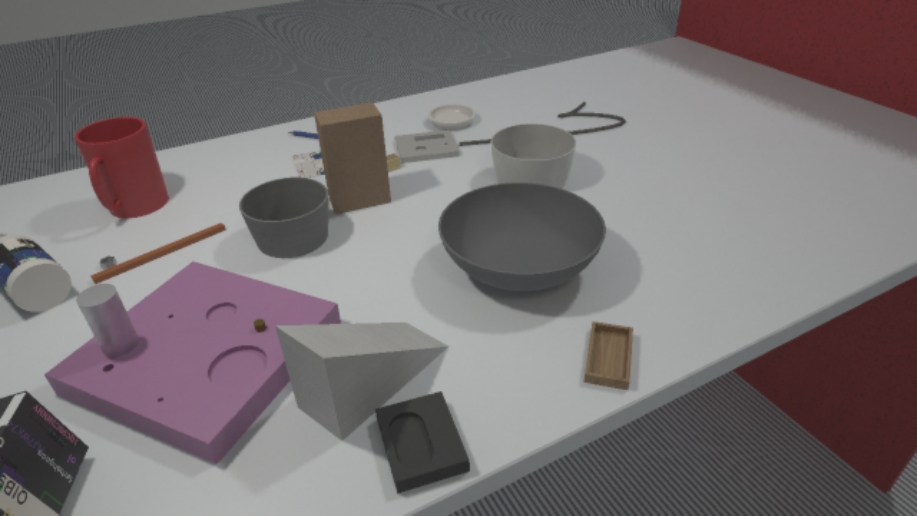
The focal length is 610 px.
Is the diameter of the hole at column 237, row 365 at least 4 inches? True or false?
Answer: False.
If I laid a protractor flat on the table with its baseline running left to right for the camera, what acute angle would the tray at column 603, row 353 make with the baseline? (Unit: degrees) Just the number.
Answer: 75
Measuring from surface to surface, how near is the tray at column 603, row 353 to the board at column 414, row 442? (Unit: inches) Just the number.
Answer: 5
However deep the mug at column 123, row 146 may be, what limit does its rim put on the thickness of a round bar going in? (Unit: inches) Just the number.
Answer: 3
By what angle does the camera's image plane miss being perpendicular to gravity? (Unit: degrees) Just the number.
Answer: 54
